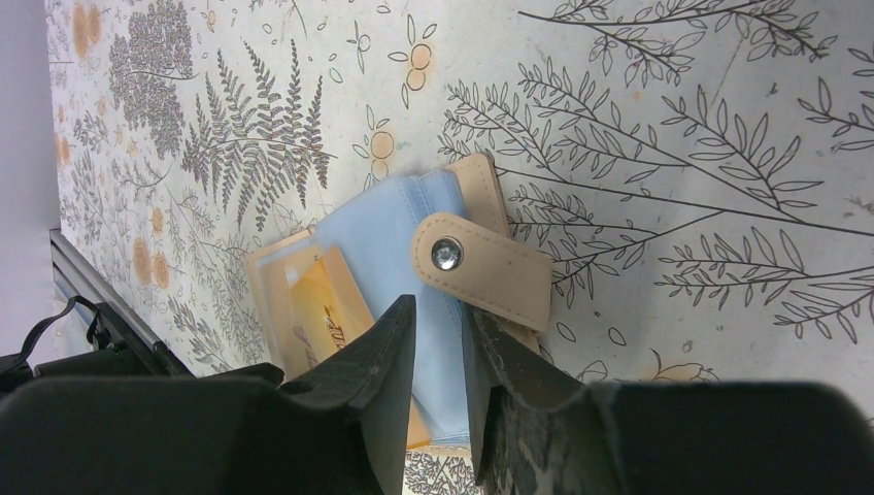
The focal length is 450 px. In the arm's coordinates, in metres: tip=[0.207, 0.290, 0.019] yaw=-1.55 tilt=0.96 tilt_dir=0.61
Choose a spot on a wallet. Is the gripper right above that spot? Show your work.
Wallet: at (460, 191)
Where the gripper would land: (452, 303)
Gap right in the image ≈ 0.000 m
Gap up in the image ≈ 0.039 m
Image right, in the arm's axes = (cos(yaw), sin(yaw)) = (cos(-1.55), sin(-1.55)) = (0.021, -1.000)
Image up, in the arm's axes = (-sin(yaw), cos(yaw)) = (1.000, 0.021)
Move = gap right · image right + gap up · image up = 0.000 · (0.021, -1.000) + 0.039 · (1.000, 0.021) = (0.039, 0.001) m
Target = tip + move = (0.207, 0.290) + (0.039, 0.001) = (0.246, 0.291) m
Length of the move = √(0.039² + 0.001²) = 0.039 m
Lined up (within 0.02 m)? 0.039 ≥ 0.02, so no
